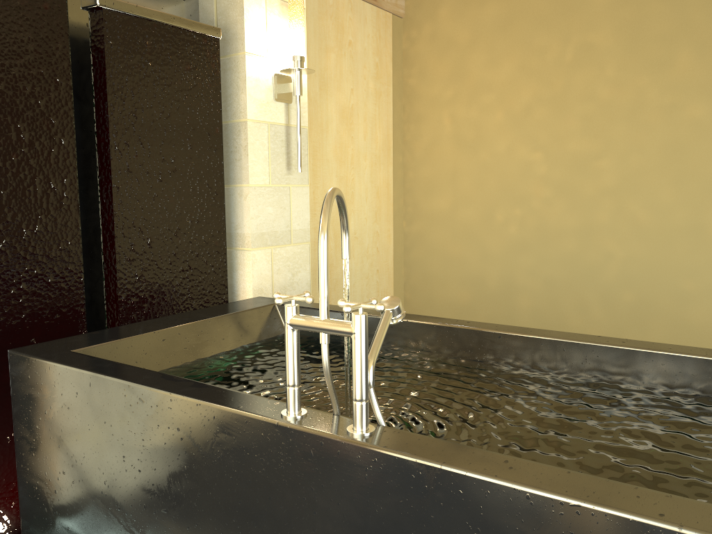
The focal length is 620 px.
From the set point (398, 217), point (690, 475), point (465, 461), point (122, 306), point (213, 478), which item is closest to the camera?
point (465, 461)

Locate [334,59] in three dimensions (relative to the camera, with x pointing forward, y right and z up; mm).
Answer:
(4003, -142, 1287)

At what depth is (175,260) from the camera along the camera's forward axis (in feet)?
8.65

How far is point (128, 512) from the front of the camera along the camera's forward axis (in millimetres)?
1536

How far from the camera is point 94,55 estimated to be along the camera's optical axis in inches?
92.1

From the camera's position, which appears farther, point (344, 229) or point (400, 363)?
point (400, 363)

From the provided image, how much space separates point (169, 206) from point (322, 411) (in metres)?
1.60

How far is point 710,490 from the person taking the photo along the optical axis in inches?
45.4

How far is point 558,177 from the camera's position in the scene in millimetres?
4169

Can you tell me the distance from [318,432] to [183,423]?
390 mm

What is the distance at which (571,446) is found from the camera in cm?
136

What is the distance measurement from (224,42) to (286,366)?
2190 mm

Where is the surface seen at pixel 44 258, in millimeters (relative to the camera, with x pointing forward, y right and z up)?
(2161, -1093, -2)

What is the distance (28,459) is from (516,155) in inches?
139

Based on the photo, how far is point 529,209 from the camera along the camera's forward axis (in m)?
4.30

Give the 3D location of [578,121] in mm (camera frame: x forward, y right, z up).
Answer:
(4066, 1465, 899)

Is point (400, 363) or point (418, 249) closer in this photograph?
point (400, 363)

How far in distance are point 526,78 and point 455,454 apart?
3676 millimetres

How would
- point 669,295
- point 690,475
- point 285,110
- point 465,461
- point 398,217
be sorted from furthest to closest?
1. point 398,217
2. point 669,295
3. point 285,110
4. point 690,475
5. point 465,461

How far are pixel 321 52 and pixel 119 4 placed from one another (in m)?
1.72

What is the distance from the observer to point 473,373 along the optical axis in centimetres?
190

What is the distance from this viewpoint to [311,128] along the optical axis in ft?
12.6

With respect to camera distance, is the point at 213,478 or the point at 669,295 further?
the point at 669,295
